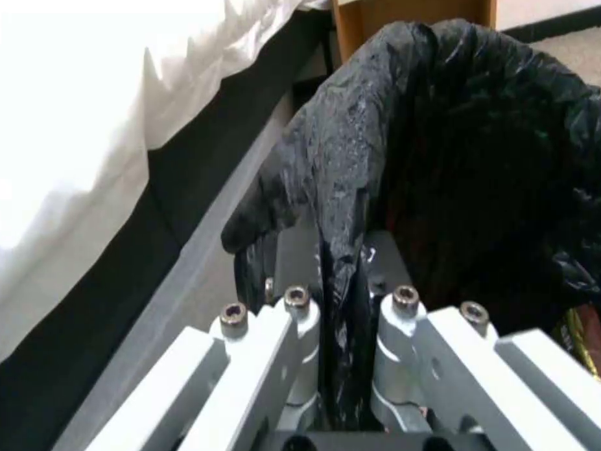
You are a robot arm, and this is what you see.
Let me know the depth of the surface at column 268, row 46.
Approximately 26.6 in

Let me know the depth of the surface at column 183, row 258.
Approximately 17.3 in

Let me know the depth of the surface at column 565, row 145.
Approximately 7.4 in

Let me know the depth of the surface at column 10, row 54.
Approximately 8.4 in

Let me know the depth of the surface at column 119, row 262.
Approximately 13.6 in

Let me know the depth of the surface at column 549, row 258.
Approximately 8.4 in

